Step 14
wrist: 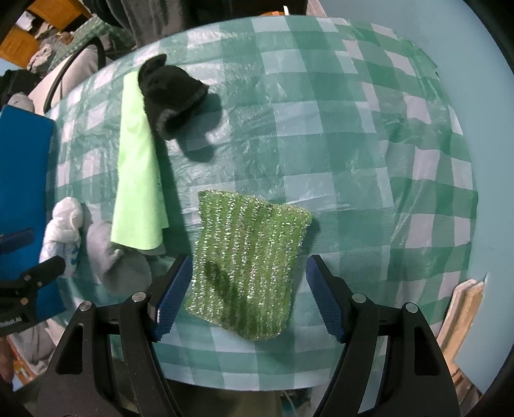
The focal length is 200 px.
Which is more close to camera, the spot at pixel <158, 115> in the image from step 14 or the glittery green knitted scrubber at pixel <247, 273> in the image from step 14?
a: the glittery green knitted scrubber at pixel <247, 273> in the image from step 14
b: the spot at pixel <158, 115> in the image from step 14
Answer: b: the spot at pixel <158, 115> in the image from step 14
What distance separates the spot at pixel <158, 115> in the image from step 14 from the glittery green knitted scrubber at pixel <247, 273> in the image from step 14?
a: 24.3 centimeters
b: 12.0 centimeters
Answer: b: 12.0 centimeters
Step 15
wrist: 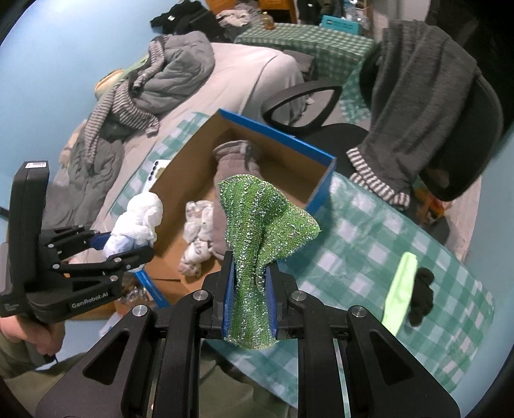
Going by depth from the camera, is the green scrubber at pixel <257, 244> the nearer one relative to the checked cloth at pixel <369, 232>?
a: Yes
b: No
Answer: a: Yes
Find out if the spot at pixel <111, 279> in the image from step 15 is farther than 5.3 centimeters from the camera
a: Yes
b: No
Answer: a: Yes
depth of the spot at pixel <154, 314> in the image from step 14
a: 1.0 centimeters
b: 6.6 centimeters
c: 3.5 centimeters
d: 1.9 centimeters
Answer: b: 6.6 centimeters
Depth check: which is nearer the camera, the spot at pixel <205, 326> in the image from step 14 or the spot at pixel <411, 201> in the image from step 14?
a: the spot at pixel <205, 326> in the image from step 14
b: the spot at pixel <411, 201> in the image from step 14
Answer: b: the spot at pixel <411, 201> in the image from step 14
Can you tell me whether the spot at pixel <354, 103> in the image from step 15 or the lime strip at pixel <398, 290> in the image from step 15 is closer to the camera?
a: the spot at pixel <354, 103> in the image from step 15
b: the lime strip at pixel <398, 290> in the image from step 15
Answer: b: the lime strip at pixel <398, 290> in the image from step 15
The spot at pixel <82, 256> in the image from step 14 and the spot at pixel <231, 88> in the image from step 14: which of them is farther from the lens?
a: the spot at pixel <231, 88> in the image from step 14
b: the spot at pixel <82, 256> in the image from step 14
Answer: b: the spot at pixel <82, 256> in the image from step 14
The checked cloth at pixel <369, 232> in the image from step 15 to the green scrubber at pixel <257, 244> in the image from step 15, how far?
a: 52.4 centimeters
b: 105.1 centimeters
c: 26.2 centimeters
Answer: c: 26.2 centimeters
